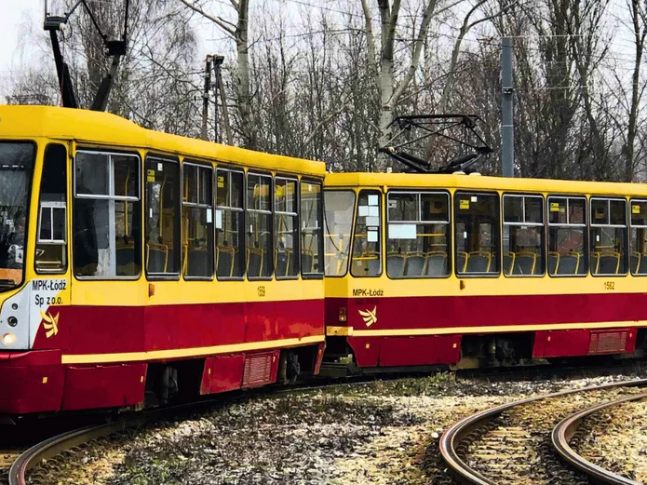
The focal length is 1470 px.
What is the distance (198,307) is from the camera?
14.9 m

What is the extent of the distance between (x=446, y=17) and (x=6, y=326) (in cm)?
2241

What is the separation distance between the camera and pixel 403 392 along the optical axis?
60.7 ft

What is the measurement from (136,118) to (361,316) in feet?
77.6

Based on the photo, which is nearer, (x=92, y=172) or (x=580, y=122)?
(x=92, y=172)

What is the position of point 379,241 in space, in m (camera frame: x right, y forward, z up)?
(0.75, 19.94, 0.01)

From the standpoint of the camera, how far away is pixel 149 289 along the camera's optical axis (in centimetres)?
1380

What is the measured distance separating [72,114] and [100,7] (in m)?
27.1

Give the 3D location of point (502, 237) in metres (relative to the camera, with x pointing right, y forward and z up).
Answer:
(2.58, 21.37, 0.07)

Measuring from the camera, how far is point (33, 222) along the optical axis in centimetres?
1257

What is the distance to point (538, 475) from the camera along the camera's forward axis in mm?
11480

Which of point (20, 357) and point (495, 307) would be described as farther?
point (495, 307)

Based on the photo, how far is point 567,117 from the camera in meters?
36.4

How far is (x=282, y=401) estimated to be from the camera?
16591 millimetres

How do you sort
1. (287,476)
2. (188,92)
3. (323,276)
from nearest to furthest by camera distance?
(287,476)
(323,276)
(188,92)

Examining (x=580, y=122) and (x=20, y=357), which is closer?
(x=20, y=357)

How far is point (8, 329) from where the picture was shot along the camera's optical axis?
12.4 metres

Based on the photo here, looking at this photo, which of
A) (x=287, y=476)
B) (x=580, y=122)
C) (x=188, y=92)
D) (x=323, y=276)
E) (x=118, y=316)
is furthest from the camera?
(x=580, y=122)

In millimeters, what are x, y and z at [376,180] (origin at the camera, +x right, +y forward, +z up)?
(711, 19794, 838)

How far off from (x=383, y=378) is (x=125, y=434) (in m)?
7.60

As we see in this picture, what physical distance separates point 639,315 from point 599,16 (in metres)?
15.0

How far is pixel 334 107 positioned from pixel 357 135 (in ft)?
4.79

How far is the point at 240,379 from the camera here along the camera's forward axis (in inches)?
646
